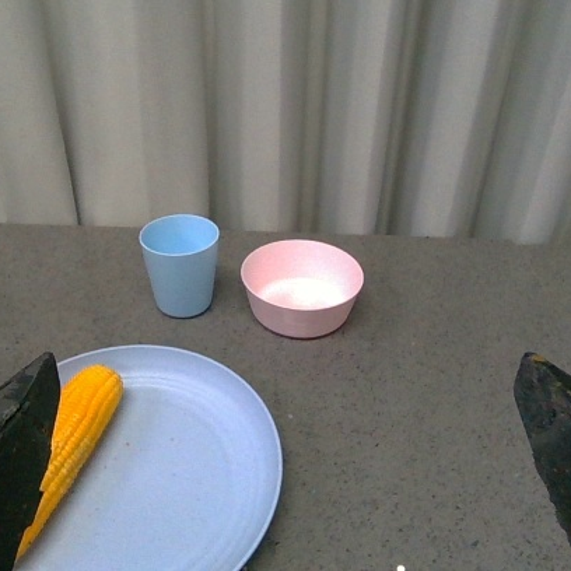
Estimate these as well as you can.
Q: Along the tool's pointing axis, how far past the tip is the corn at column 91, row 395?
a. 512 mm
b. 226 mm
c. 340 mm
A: b
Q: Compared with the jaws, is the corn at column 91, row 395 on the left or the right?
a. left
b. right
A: a
